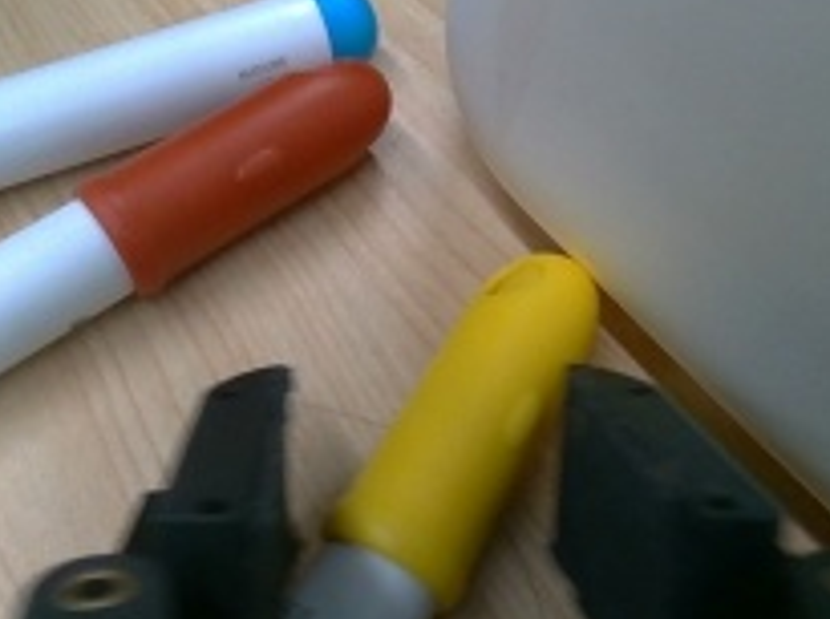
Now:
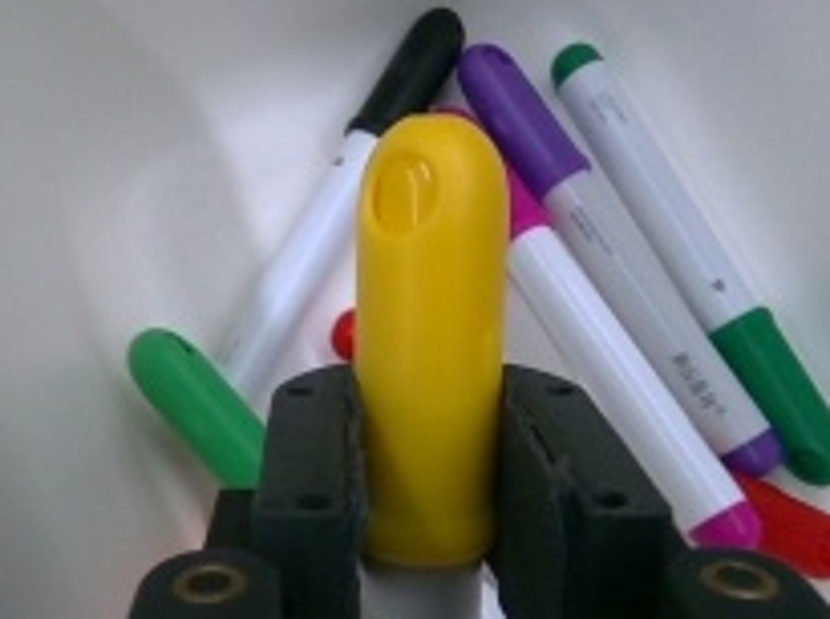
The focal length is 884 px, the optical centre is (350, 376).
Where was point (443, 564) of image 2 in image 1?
moved
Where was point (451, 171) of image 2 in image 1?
moved
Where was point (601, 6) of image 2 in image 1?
out of view
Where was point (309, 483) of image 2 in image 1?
on the gripper
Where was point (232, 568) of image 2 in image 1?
on the gripper
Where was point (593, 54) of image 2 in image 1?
out of view
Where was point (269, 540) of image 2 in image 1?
on the gripper
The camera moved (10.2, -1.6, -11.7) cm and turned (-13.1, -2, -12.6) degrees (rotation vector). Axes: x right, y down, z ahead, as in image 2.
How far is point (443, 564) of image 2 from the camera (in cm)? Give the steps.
Match in image 1: it moved, so can't triangulate
Depth by eye ≈ 9.9 cm
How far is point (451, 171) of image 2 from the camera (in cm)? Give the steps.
Match in image 1: it moved, so can't triangulate
Depth by eye ≈ 9.4 cm
